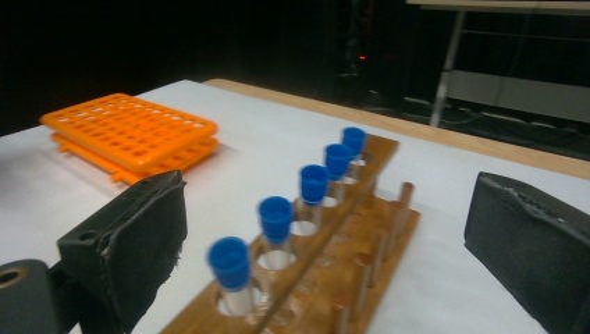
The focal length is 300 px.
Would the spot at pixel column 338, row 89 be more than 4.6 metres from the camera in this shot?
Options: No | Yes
No
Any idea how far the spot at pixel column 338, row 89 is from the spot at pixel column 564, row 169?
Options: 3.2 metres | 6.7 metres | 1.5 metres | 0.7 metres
1.5 metres
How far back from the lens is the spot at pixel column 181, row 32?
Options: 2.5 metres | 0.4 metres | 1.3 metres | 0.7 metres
1.3 metres
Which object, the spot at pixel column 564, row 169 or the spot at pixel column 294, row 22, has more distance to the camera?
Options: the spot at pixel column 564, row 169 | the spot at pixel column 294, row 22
the spot at pixel column 294, row 22
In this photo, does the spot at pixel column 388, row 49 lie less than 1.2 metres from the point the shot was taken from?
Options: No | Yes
No
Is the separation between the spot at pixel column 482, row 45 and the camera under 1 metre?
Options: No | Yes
No
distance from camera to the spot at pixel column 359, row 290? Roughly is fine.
0.2 metres
